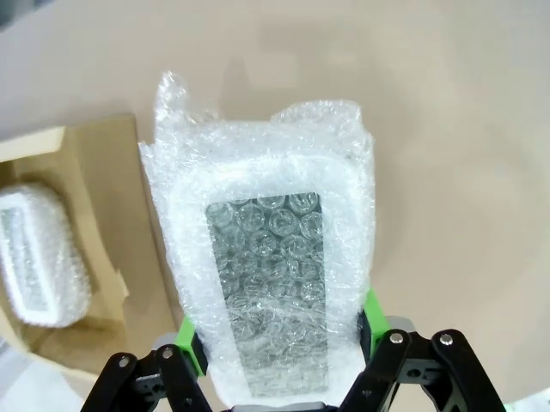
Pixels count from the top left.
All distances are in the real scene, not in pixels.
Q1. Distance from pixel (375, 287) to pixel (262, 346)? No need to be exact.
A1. The distance is about 7 inches.

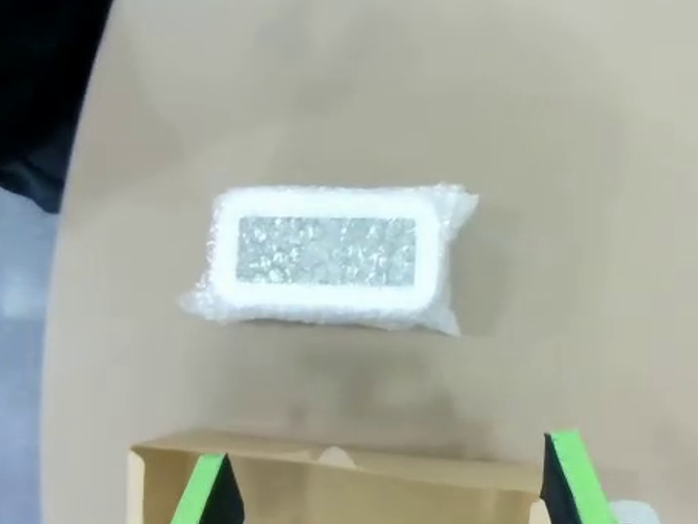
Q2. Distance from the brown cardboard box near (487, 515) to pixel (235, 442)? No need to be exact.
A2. The distance is about 7 inches.

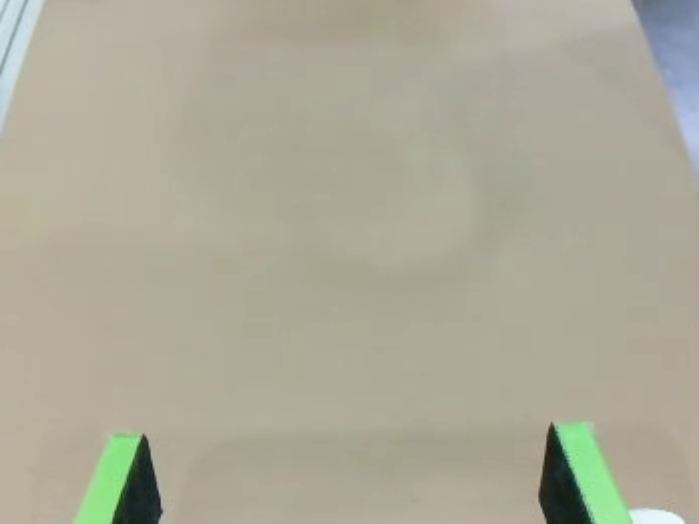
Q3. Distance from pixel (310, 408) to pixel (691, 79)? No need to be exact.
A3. The distance is about 71 inches.

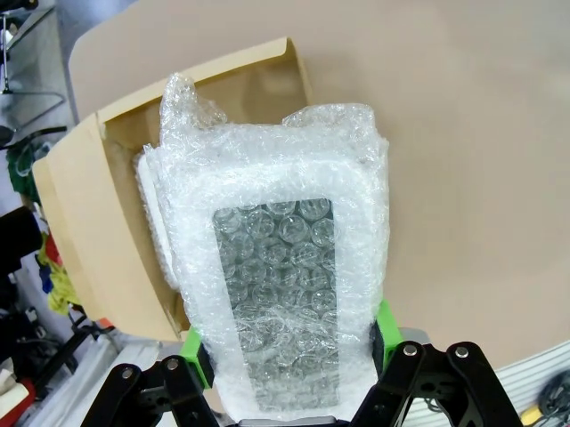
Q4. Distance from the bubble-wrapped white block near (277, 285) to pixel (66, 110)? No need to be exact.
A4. The distance is about 66 inches.

